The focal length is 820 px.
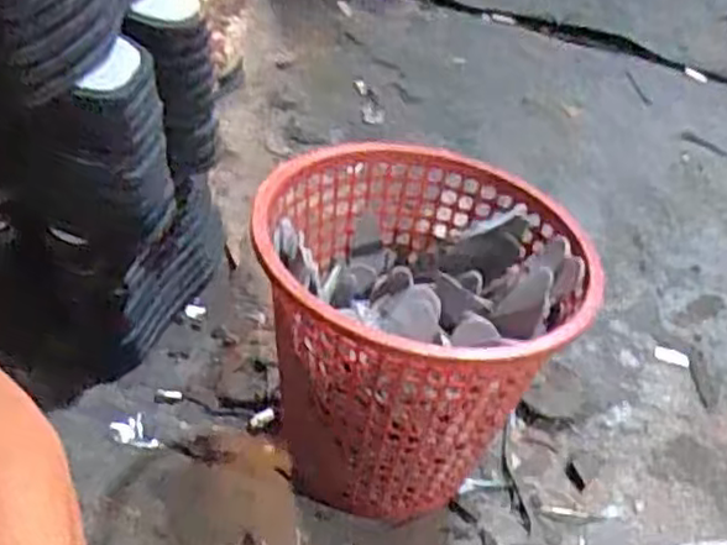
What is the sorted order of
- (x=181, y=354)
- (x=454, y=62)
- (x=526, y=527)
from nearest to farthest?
(x=526, y=527), (x=181, y=354), (x=454, y=62)

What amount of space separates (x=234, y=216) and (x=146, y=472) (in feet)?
1.208

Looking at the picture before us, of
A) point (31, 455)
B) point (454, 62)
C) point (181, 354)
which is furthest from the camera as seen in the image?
point (454, 62)

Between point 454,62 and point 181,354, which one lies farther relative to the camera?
point 454,62

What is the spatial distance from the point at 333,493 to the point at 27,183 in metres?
0.353

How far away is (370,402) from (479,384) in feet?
0.264

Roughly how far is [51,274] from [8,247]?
0.134 ft

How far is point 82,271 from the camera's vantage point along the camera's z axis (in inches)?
29.31

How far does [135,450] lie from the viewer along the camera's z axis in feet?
2.325

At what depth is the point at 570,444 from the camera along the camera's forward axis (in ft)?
2.592

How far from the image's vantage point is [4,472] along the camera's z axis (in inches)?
13.78

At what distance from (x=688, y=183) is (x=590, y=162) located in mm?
132

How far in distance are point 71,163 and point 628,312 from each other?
58.8cm

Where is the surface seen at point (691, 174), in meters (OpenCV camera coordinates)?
(0.423, -0.120, 1.067)

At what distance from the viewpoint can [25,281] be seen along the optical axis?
75.0 cm

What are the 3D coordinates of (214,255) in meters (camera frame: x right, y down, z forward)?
(-0.158, -0.013, 0.899)

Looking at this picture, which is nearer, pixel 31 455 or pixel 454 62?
pixel 31 455

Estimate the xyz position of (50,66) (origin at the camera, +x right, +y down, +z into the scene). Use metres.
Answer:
(-0.213, -0.135, 0.603)

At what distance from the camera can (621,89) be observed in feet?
3.786

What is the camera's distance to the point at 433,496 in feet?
2.249

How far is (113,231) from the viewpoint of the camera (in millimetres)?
716

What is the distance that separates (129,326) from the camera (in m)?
0.769
